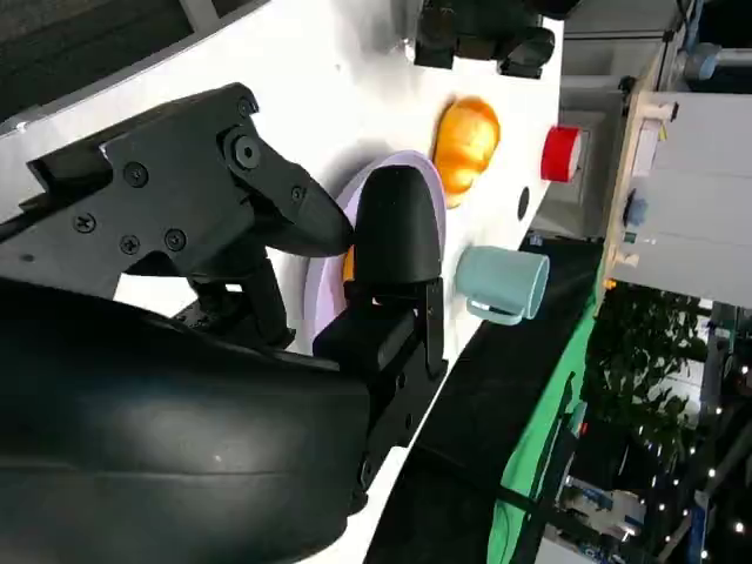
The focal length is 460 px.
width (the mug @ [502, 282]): 113mm.
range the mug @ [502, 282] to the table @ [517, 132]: 238mm.
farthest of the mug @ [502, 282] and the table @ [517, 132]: The table.
